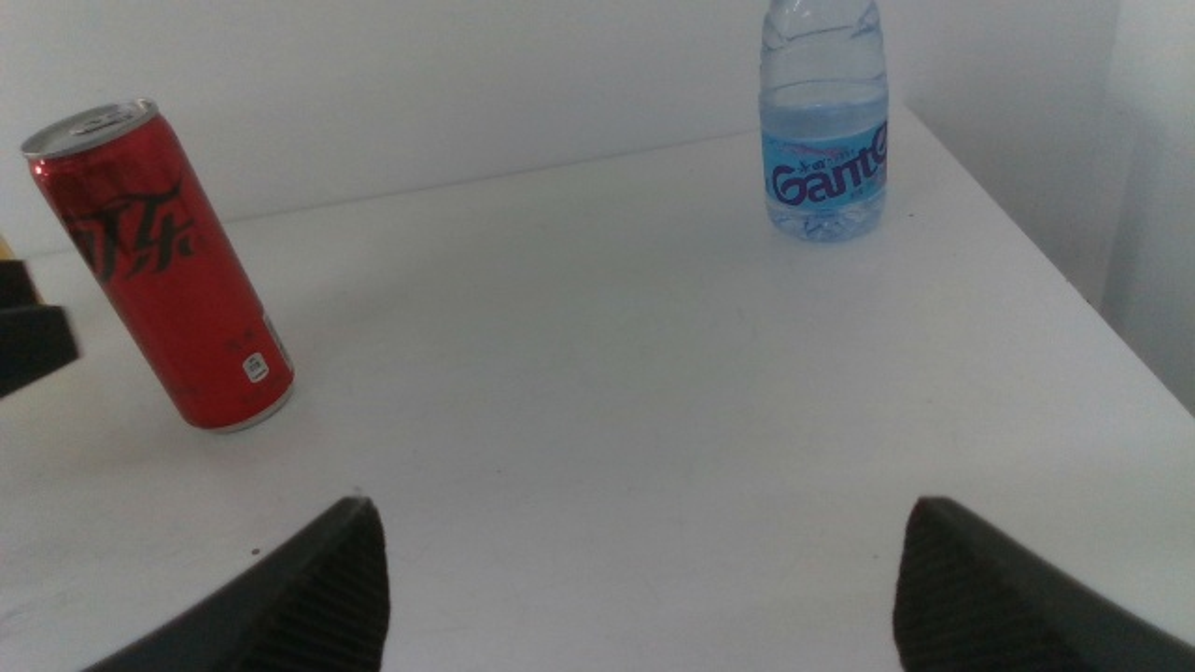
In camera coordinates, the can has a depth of 36.6 cm.
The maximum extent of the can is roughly 15.4 cm.
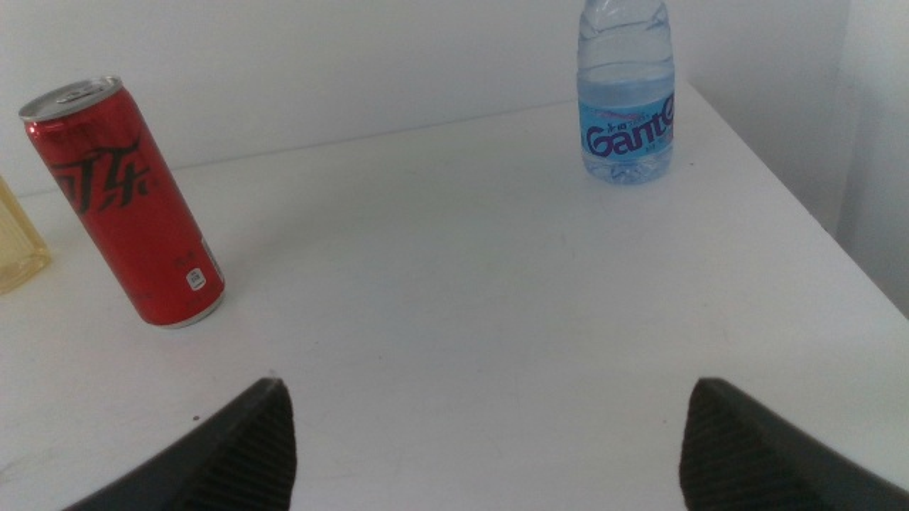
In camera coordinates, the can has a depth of 36.7 cm.
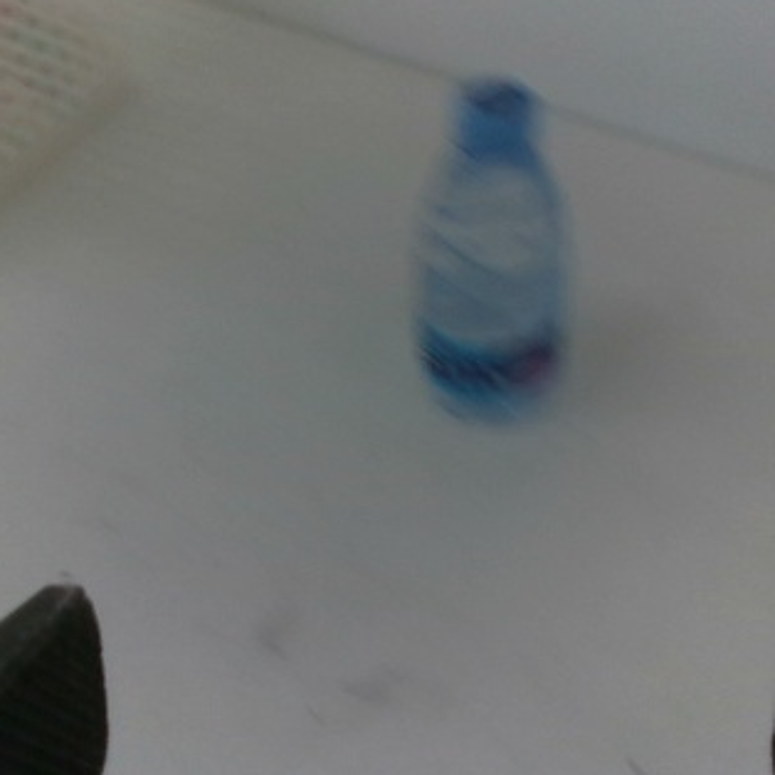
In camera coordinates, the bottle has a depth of 44.8 cm.
